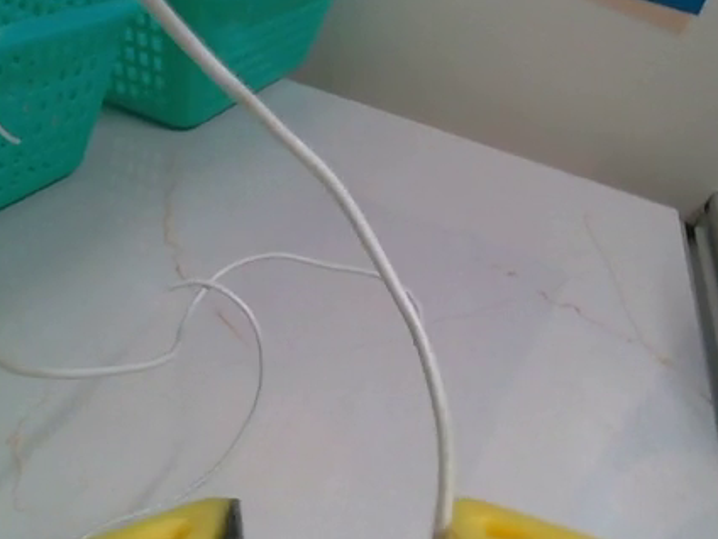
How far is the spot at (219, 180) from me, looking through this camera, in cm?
40.5 centimeters.

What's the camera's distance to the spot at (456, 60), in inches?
23.3 inches.

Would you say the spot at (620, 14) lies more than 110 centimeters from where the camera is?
No.

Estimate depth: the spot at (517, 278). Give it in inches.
15.4 inches.

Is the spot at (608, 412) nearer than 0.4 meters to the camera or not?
Yes.

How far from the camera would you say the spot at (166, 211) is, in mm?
365 millimeters.

